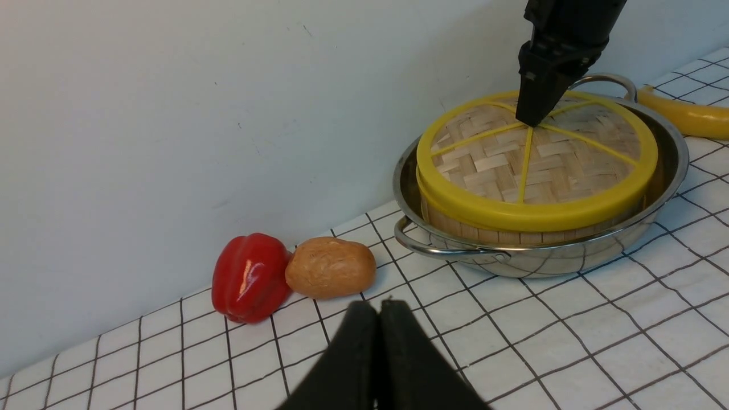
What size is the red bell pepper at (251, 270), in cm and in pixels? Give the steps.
Actual size ≈ 9.1 cm
Opposite edges: (251, 234), (251, 323)
Size in pixels = 323 - 234 = 89 px
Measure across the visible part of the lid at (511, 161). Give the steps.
Actual size ≈ 21.3 cm
Opposite edges: (417, 161), (656, 161)
Size in pixels = 656 - 417 = 239 px
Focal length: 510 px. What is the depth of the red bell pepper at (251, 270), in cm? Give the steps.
Depth = focal length × actual size / size in pixels = 510 × 9.1 / 89 = 52.1 cm
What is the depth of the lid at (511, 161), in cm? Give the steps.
Depth = focal length × actual size / size in pixels = 510 × 21.3 / 239 = 45.5 cm
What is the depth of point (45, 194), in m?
0.498
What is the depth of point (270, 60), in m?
0.517
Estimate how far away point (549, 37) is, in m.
0.406
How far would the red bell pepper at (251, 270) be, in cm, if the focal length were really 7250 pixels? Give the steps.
Depth = focal length × actual size / size in pixels = 7250 × 9.1 / 89 = 741.3 cm
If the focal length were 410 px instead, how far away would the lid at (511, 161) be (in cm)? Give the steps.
Depth = focal length × actual size / size in pixels = 410 × 21.3 / 239 = 36.5 cm
